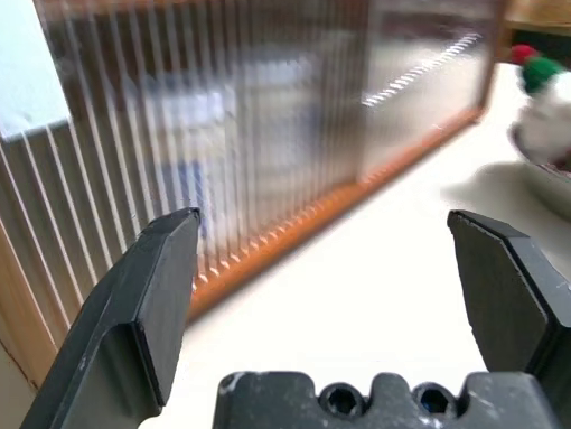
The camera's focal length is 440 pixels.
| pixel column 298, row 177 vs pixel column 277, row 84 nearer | pixel column 277, row 84 |
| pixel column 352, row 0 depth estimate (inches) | 9.6 |
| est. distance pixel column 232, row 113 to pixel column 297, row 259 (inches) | 4.2 |
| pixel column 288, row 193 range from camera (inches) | 11.0 |
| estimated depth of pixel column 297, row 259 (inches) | 11.1 |
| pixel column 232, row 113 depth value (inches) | 8.5 |
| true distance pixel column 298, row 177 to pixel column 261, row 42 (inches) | 3.7 |
